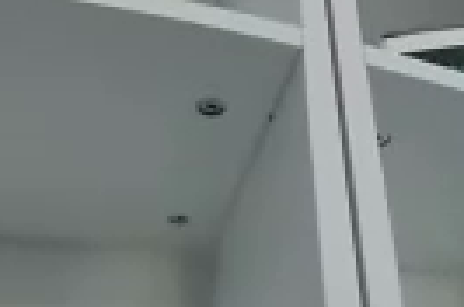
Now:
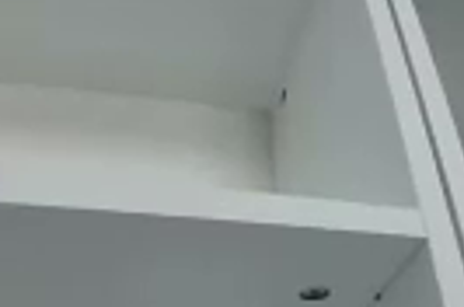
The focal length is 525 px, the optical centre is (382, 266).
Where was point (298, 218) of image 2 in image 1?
[191, 20]
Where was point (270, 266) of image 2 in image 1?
[170, 72]
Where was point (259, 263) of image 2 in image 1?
[160, 67]
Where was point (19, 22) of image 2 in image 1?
out of view
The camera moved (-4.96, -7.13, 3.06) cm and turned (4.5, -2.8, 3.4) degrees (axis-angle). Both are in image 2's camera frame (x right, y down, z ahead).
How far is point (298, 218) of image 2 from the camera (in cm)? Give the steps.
Match in image 1: (191, 20)
Lens distortion: too large to triangulate
Estimated depth ~ 20.3 cm
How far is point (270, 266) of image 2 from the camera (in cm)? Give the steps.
Match in image 1: (170, 72)
Lens distortion: too large to triangulate
Estimated depth ~ 22.6 cm
